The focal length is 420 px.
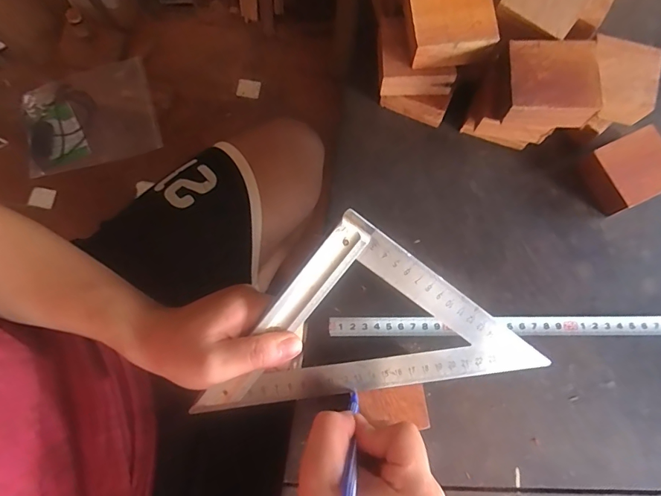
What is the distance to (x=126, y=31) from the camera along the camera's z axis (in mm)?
1340

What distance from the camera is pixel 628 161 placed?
35.0 centimetres

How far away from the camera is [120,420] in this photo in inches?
15.24

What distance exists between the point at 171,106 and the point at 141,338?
1206 mm

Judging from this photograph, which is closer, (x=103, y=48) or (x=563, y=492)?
(x=563, y=492)

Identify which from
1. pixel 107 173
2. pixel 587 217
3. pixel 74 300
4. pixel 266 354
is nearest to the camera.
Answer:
pixel 266 354

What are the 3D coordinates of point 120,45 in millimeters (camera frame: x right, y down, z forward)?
(-671, -645, 1356)

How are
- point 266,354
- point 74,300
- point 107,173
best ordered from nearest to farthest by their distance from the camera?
point 266,354 → point 74,300 → point 107,173

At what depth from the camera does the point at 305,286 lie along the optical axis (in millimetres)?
288

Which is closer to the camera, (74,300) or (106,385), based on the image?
(74,300)

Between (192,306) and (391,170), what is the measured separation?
0.204 metres

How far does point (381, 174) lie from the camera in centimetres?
38.0

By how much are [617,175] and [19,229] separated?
1.634 ft

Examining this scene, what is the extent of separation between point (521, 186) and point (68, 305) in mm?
383

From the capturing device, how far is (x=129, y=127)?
130.3cm

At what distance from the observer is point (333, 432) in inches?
10.17

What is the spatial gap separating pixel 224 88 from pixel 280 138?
81.3cm

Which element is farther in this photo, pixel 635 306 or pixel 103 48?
pixel 103 48

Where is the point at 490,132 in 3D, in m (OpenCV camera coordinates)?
(0.132, -0.096, 0.351)

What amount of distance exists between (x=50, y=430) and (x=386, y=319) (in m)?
0.282

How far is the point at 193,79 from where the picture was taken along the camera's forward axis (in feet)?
4.336

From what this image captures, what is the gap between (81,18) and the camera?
1.280m

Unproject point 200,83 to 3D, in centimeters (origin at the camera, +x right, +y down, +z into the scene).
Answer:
(-40.4, -51.3, 132.1)
